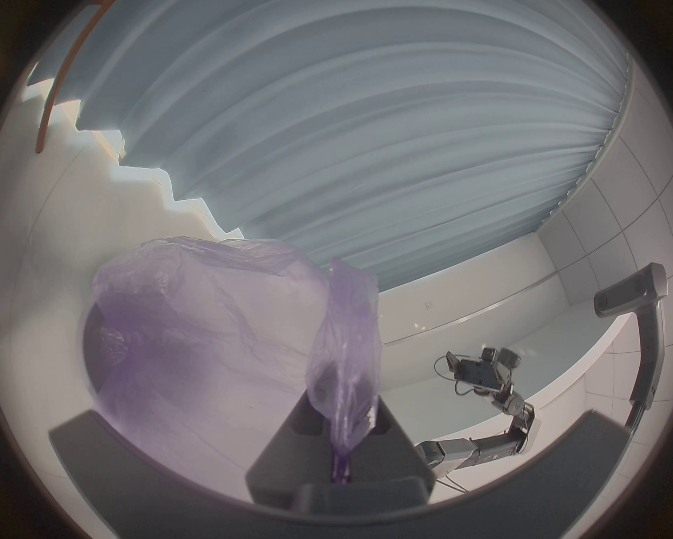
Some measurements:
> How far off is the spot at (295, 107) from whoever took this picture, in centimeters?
It's 34.9 centimeters away.
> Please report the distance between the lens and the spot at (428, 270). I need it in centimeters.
171.1 centimeters or so.
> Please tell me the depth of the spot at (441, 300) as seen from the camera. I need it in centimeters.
Looks like 180.7 centimeters.
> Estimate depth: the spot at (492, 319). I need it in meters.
Around 1.582 meters.
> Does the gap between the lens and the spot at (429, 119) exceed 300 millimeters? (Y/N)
Y
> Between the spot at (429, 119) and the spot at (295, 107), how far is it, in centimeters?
My estimate is 42.2 centimeters.
